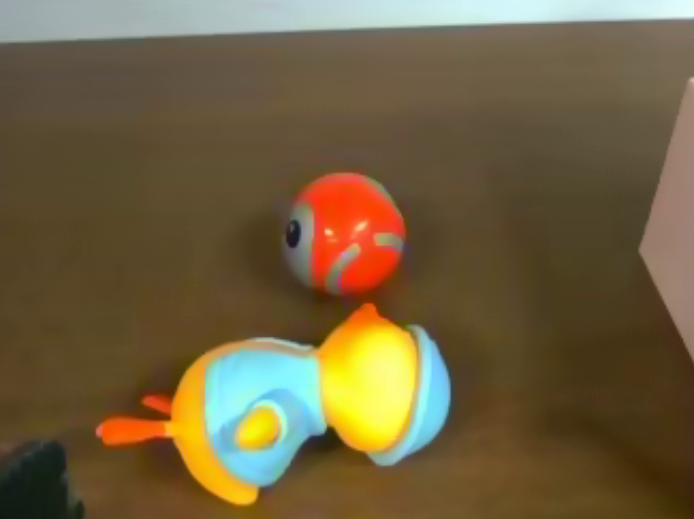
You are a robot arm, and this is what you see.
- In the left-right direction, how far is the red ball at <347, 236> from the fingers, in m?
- Left: 0.029 m.
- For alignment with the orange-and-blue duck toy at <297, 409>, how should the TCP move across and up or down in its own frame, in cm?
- Left: 4.0 cm and down: 8.9 cm.
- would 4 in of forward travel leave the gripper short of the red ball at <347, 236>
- Yes.
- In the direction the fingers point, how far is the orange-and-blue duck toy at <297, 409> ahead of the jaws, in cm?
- Roughly 11.7 cm.
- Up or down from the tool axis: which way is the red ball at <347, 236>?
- Down.
